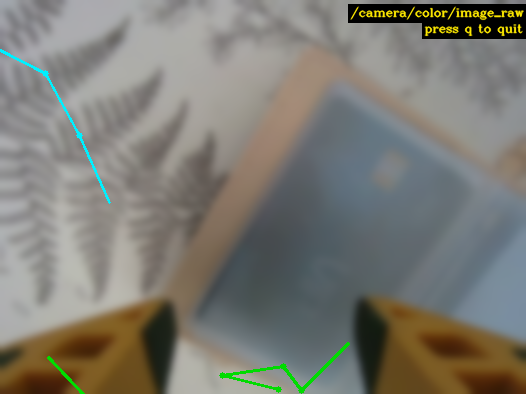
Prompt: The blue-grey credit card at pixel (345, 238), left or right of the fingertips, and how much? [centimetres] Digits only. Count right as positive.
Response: +2.7

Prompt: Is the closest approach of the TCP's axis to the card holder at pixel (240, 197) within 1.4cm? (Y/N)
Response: N

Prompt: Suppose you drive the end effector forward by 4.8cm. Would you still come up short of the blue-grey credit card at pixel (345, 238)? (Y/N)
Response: N

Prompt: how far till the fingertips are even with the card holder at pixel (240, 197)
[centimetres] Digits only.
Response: 2.6

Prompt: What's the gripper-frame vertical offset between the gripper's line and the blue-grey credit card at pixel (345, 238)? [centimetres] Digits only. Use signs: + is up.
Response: +1.2

